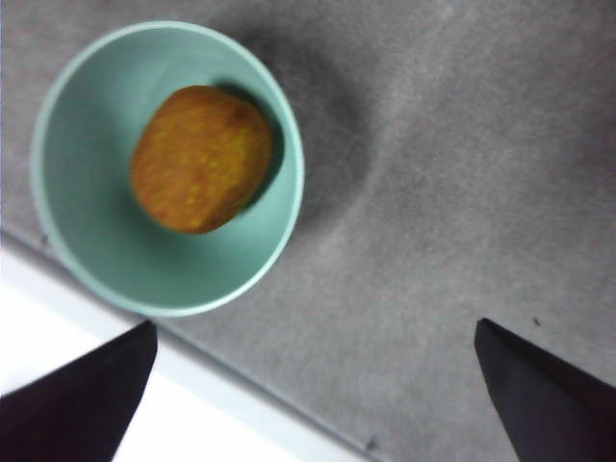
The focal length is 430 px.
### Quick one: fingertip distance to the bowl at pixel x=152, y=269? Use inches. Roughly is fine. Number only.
4

